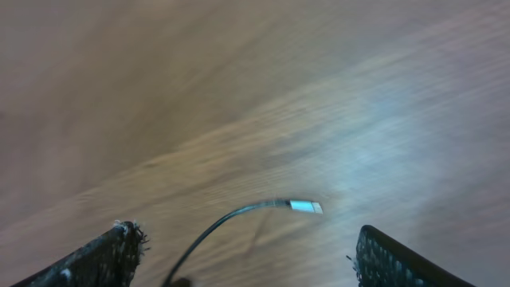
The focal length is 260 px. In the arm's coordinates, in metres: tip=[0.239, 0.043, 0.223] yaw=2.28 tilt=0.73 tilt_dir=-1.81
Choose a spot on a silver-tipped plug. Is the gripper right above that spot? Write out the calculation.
Silver-tipped plug: at (300, 206)
Spot straight below the gripper: (346, 198)
Offset right in the image ≈ -0.056 m
Offset up in the image ≈ -0.011 m
Image right, in the arm's axes = (cos(yaw), sin(yaw)) = (cos(2.28), sin(2.28)) = (-0.651, 0.759)
Image up, in the arm's axes = (-sin(yaw), cos(yaw)) = (-0.759, -0.651)
Move = offset right × image right + offset up × image up = -0.056 × (-0.651, 0.759) + (-0.011) × (-0.759, -0.651) = (0.045, -0.035) m
Target = tip + move = (0.239, 0.043) + (0.045, -0.035) = (0.284, 0.008) m
Distance to move = √(0.045² + (-0.035)²) = 0.057 m
Lined up (within 0.02 m)? 0.057 ≥ 0.02, so no
